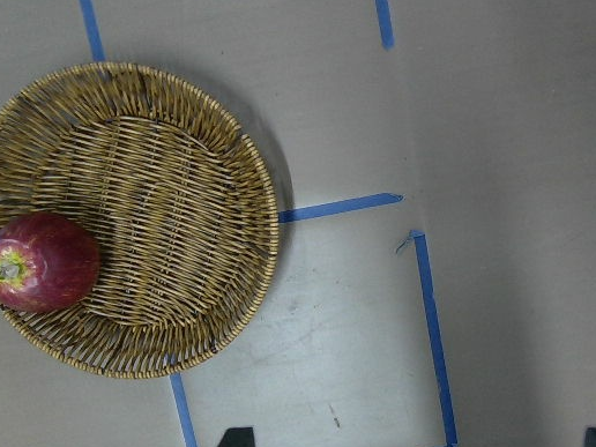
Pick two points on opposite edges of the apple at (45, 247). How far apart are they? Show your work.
Actual size ≈ 7.5 cm
Edge pixels: (45, 211), (45, 311)
Size in the image = 311 - 211 = 100 px
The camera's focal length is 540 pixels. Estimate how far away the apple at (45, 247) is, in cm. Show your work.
Distance from the camera = focal length × actual size / size in the image = 540 × 7.5 / 100 = 40.5 cm
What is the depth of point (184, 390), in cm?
48.8
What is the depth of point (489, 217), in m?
0.46
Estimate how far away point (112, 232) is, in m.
0.46
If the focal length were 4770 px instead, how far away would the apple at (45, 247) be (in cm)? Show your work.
Distance from the camera = focal length × actual size / size in the image = 4770 × 7.5 / 100 = 357.8 cm
